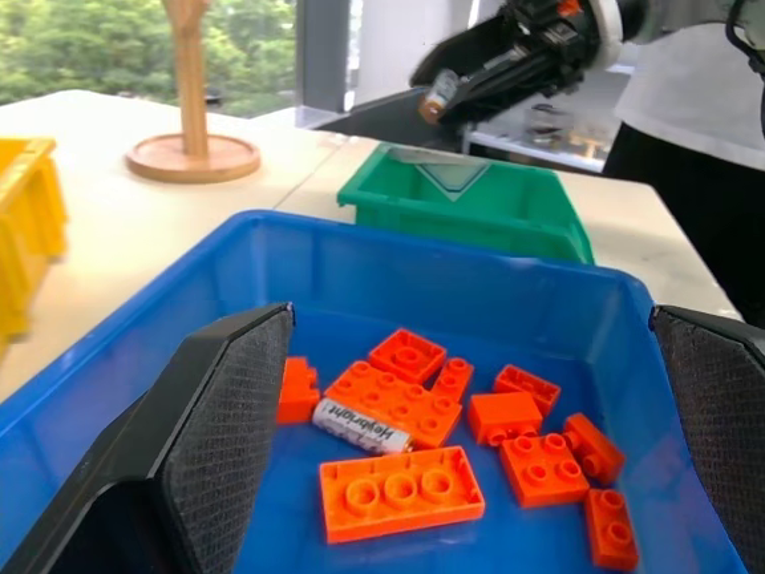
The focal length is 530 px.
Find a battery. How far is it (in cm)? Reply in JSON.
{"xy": [338, 419], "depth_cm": 23.4}
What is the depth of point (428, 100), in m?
0.312
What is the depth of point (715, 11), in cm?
30.0
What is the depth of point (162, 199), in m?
0.461
